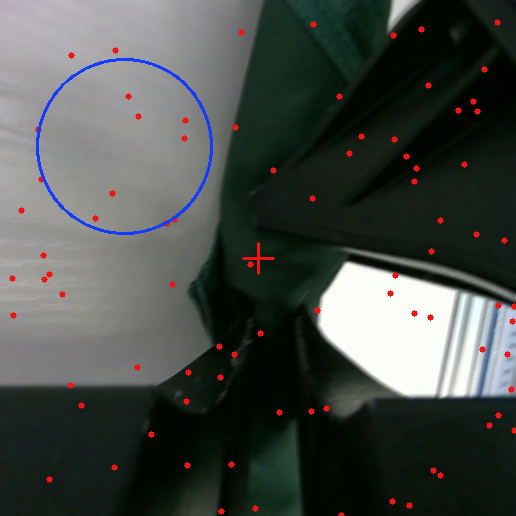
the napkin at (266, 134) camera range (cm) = 13.2
